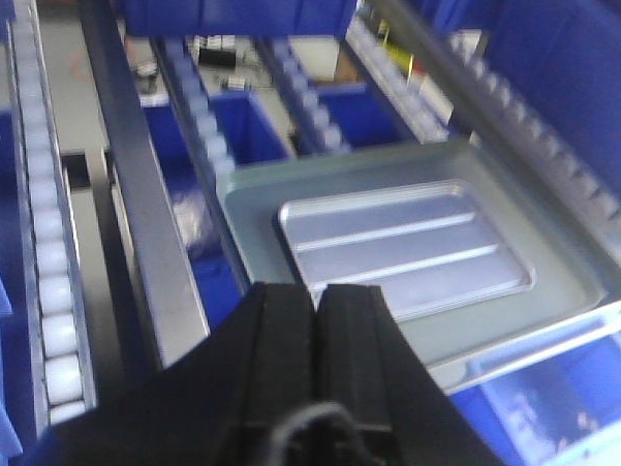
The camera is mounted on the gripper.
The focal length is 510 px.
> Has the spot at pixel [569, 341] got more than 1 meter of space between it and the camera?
no
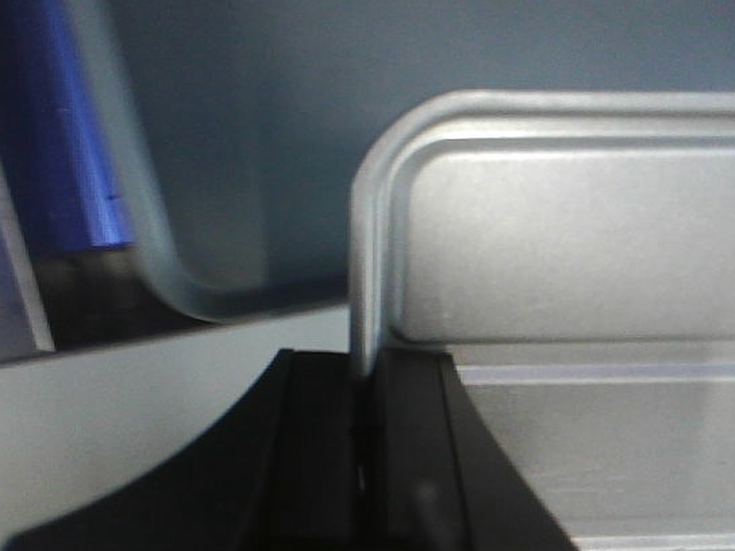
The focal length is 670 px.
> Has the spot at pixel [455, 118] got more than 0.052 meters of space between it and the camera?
yes
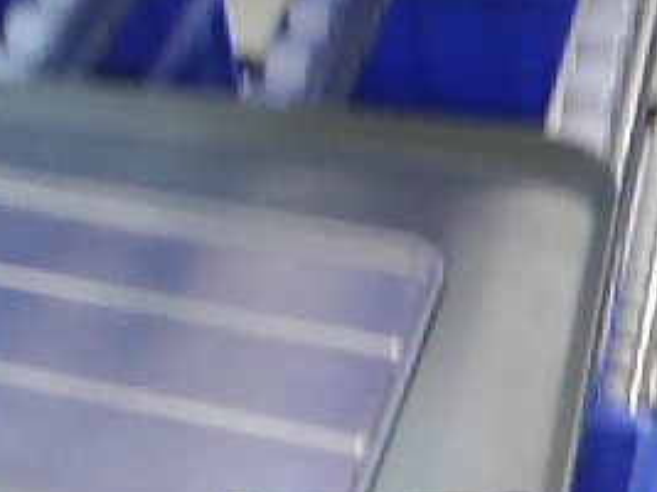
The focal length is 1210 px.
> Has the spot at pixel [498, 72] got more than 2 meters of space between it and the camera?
no
